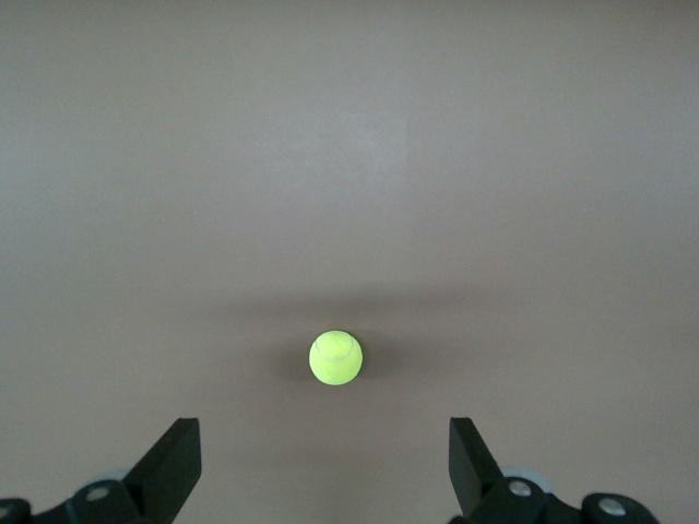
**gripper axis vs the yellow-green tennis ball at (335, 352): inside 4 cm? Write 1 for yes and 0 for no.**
0

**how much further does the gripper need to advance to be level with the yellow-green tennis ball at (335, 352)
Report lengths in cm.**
Estimated 32.6 cm.

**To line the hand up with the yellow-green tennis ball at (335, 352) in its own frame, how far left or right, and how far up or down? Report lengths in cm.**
The gripper should go 1.0 cm to the left and 6.6 cm down.

